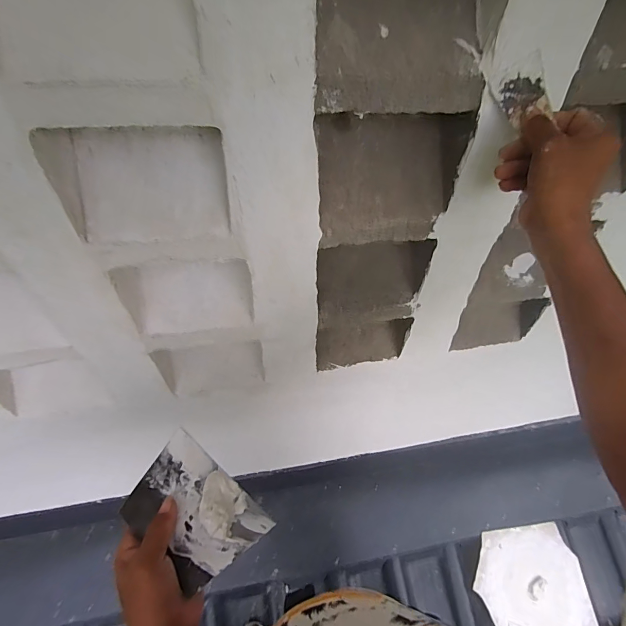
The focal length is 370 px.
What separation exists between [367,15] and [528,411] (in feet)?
4.046

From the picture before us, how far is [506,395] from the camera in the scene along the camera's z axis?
121.7 centimetres

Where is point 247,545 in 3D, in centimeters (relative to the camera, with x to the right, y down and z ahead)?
(-6.5, 23.3, 37.0)

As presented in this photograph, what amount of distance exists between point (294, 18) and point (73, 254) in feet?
1.108

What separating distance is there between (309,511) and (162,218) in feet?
3.787

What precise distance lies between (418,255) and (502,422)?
0.903 metres

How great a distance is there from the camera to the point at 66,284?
473 mm

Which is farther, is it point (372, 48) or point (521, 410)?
point (521, 410)

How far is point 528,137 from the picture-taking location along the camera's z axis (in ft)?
1.168

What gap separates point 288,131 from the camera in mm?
366

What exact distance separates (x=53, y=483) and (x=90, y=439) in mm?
188

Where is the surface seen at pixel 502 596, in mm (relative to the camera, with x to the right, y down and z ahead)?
(656, 983, 1262)

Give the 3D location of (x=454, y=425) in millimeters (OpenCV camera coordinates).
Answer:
(484, 385, 1255)

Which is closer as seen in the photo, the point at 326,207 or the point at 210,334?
the point at 326,207

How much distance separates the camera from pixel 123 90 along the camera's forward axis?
0.328 metres

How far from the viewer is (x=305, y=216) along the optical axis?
0.440m

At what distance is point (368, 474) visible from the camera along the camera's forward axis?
130.7cm

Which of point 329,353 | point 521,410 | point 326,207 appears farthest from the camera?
point 521,410

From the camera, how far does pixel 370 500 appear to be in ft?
4.277

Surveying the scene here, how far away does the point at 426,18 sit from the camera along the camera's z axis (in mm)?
345

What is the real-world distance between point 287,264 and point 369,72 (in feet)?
0.753

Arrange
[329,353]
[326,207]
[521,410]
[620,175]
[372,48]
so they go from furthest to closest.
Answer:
1. [521,410]
2. [329,353]
3. [620,175]
4. [326,207]
5. [372,48]

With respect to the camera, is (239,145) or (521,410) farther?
(521,410)
